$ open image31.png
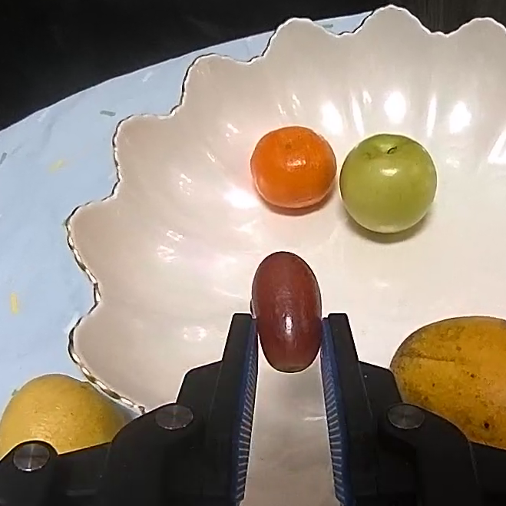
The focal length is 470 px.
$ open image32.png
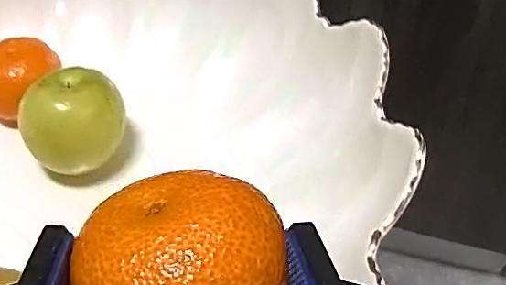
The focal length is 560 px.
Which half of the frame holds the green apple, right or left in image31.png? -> right
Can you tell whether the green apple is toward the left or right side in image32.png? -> left
